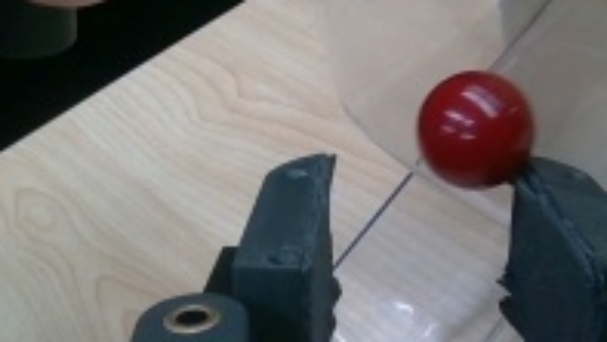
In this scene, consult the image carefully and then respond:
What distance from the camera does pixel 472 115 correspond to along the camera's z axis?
9.1cm

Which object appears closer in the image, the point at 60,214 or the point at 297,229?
the point at 297,229

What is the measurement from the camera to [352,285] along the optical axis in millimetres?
259

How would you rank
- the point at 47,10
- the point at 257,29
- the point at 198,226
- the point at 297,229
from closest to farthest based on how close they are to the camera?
1. the point at 297,229
2. the point at 47,10
3. the point at 198,226
4. the point at 257,29

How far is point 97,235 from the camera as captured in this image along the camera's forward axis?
325 mm

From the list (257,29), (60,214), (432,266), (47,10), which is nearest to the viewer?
(47,10)

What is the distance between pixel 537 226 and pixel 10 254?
0.303 m

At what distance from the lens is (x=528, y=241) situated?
8.9 centimetres

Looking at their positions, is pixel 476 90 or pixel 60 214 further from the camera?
pixel 60 214

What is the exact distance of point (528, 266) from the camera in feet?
0.292

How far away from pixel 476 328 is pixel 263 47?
235mm

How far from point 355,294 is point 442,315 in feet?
0.115

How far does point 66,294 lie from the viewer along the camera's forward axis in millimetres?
303

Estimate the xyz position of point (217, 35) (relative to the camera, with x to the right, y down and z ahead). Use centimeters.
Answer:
(-5.3, -8.6, 43.3)

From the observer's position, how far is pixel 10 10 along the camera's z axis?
151 mm

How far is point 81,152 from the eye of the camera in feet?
1.244

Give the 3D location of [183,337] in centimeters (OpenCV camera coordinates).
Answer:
(-1.1, 1.6, 6.6)

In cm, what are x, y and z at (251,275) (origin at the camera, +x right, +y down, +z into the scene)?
(-0.5, 1.1, 7.4)

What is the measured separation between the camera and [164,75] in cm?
41.5

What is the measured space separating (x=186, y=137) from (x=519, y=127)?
28.6cm

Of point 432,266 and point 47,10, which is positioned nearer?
point 47,10
